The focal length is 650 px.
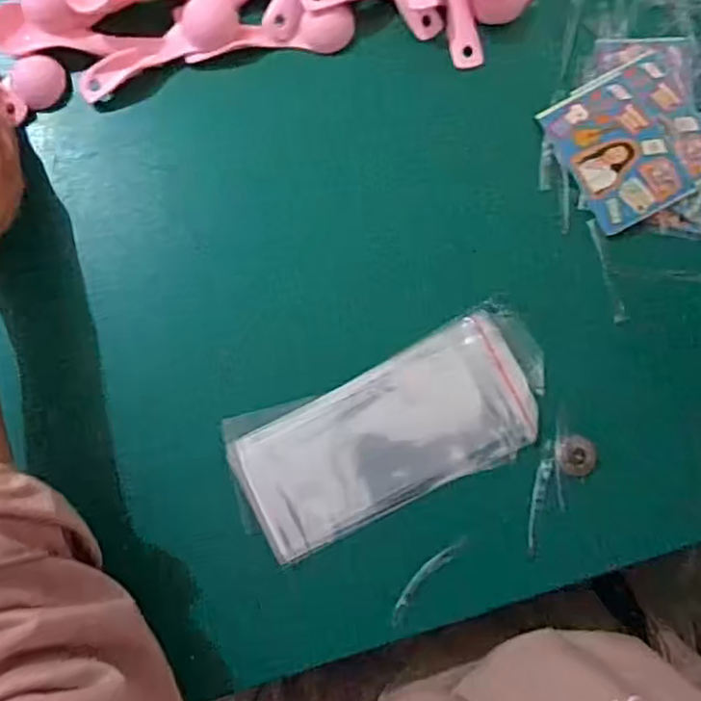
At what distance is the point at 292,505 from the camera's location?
386mm

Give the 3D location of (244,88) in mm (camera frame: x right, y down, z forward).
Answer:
(-72, -178, 441)

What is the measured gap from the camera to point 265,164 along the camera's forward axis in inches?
17.63

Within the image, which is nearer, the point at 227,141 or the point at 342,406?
the point at 342,406

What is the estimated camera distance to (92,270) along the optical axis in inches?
16.68

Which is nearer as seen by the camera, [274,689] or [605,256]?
[605,256]

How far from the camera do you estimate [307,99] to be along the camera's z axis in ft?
1.461

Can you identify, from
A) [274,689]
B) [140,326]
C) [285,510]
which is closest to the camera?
[285,510]

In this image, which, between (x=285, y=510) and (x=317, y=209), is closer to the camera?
(x=285, y=510)

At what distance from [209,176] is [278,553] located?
250 mm

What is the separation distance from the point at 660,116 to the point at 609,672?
0.336m

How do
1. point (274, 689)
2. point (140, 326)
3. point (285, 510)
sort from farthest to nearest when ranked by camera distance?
point (274, 689), point (140, 326), point (285, 510)

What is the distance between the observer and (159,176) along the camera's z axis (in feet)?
1.438

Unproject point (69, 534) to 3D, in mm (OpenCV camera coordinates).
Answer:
(-145, 95, 337)

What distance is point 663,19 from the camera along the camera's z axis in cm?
43.7

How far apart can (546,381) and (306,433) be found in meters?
0.150

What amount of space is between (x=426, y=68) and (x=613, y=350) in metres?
0.224

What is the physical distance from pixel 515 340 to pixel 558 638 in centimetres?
18.0

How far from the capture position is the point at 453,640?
455 mm

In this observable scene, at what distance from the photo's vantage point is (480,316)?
1.334 ft

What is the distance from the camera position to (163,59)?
1.422 ft

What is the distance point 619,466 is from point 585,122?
218mm

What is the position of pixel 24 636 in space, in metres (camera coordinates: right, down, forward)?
(-0.142, 0.125, 0.284)
